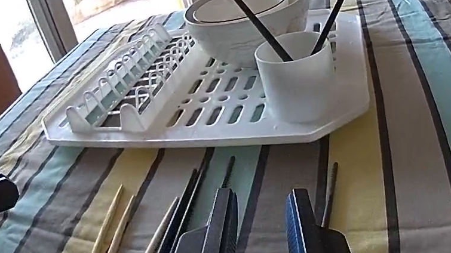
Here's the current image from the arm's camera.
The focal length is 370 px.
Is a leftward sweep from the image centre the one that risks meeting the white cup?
no

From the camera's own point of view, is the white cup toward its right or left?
right

